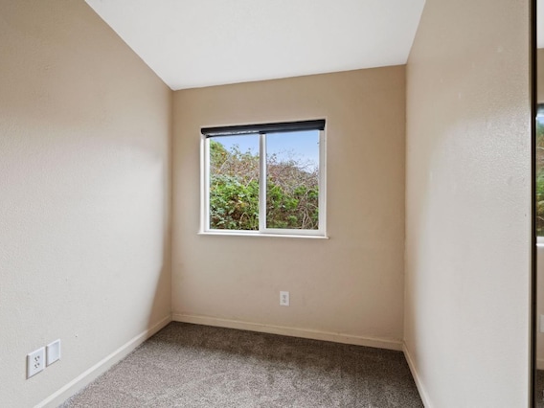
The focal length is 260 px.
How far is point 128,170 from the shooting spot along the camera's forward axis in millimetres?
2081

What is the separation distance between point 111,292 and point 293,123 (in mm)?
1953

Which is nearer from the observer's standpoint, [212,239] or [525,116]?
[525,116]

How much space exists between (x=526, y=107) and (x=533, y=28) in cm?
19

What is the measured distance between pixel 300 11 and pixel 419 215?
1.50 m

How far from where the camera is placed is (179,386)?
1.68 m

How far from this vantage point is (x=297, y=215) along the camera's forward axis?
240cm

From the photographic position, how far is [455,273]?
3.71 ft

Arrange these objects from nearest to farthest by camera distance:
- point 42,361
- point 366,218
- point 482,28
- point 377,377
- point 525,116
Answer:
point 525,116 < point 482,28 < point 42,361 < point 377,377 < point 366,218

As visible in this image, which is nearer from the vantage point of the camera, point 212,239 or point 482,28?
point 482,28

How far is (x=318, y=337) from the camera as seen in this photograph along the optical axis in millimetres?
2236

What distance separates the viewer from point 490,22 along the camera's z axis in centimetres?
86

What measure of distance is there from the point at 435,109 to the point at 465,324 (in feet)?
3.36

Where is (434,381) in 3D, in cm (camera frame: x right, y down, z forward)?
(84, 92, 138)

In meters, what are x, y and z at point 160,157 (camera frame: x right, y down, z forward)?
(-1.03, -0.43, 2.43)

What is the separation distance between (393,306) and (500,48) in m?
1.85

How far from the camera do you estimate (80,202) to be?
1689 mm

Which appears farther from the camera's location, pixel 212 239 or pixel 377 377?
pixel 212 239

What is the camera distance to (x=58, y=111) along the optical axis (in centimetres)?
155

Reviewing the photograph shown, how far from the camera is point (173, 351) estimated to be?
2.06 meters

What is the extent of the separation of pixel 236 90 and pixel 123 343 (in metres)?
2.29

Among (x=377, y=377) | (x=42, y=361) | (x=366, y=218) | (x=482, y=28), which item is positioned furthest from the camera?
(x=366, y=218)

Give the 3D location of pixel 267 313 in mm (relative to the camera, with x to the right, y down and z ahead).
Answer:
(-39, 975, 2355)
